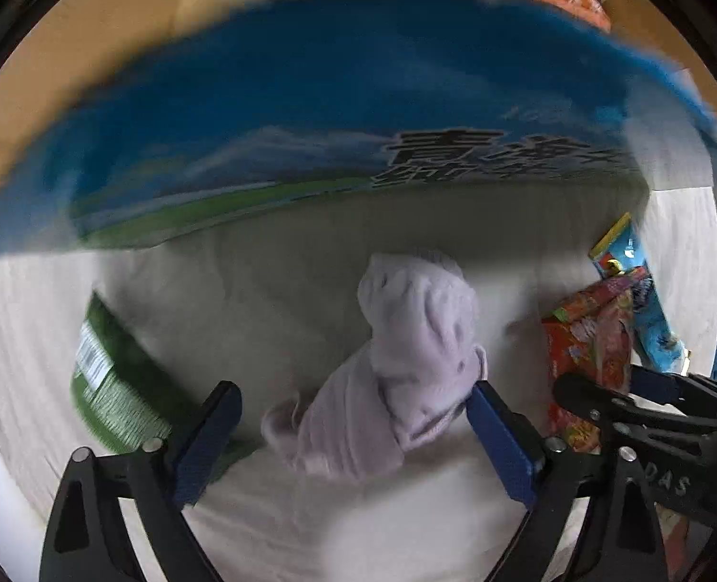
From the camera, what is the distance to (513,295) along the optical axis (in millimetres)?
120

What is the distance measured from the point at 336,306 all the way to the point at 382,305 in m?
0.04

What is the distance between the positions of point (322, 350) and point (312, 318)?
0.01 m

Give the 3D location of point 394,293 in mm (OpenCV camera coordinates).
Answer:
(11, 1, 94)

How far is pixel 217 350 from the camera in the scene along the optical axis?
0.13m

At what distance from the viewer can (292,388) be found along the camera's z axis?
5.16 inches

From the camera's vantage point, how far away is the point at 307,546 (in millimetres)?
102

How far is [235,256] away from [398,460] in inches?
4.30

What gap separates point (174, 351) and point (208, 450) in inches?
3.06

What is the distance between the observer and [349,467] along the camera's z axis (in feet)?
0.30

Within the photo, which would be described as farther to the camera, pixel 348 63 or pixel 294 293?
pixel 294 293

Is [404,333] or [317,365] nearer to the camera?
[404,333]

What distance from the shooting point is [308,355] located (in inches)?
5.11

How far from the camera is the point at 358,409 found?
0.10 metres

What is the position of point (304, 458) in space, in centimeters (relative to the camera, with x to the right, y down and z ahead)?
(-2.1, 6.5, 9.9)

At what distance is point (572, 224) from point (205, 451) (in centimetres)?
18.0

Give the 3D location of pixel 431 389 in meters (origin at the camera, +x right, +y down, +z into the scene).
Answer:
(0.024, 0.032, 0.091)

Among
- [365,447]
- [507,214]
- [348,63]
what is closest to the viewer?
[348,63]

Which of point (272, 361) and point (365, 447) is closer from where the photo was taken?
point (365, 447)

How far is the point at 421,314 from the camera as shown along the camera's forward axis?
9.1 cm

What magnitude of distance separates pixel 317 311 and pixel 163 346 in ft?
0.29

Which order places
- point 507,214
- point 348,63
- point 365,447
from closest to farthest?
point 348,63, point 365,447, point 507,214

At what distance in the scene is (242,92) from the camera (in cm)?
3.4
